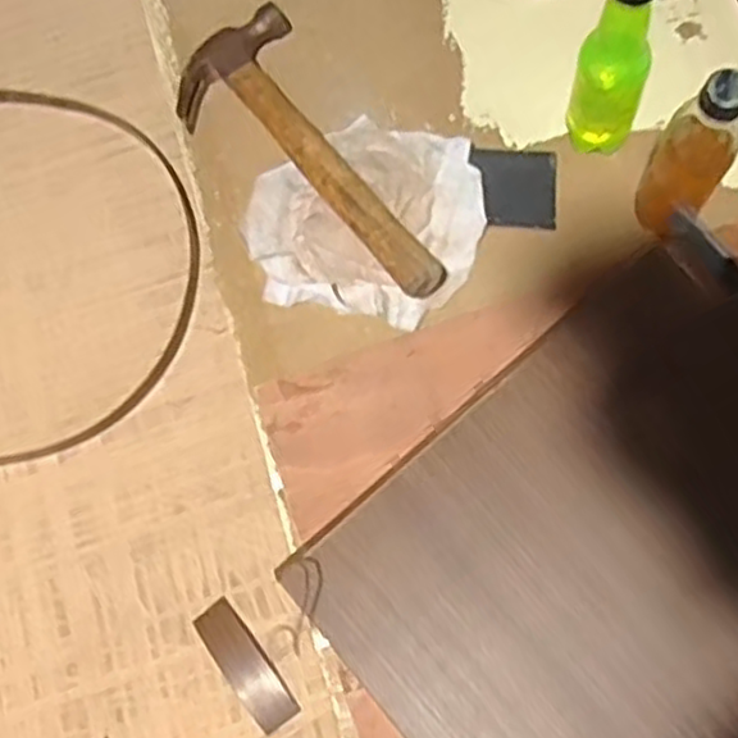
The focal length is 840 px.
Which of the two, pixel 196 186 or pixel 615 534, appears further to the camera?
pixel 196 186

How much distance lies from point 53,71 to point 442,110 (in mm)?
361

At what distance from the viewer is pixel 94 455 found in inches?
27.53

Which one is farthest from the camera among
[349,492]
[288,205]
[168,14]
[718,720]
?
[168,14]

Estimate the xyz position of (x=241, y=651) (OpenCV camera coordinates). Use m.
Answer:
(-0.093, 0.208, 0.636)

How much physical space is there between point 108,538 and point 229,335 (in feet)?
0.607

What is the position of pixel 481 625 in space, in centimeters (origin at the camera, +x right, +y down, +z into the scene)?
(7.8, 17.8, 58.3)

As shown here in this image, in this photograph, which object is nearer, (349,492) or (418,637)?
(418,637)

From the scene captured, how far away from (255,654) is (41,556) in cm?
18.8

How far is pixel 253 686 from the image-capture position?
628 millimetres

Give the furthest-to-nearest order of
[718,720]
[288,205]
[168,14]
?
[168,14], [288,205], [718,720]

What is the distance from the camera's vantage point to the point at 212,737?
62.9cm

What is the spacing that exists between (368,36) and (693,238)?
37.3cm

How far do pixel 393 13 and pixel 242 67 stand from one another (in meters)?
0.154

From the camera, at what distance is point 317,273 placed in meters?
0.703

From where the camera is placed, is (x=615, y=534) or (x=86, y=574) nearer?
(x=615, y=534)

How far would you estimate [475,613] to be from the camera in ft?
1.919

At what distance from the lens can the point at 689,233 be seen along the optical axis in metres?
0.577

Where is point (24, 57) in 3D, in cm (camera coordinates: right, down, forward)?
(-31.7, -28.9, 80.2)

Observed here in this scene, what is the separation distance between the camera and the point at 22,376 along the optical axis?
0.719 meters

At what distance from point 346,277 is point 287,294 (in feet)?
0.168

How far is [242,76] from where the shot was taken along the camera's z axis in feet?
2.416

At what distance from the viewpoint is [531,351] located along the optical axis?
630mm
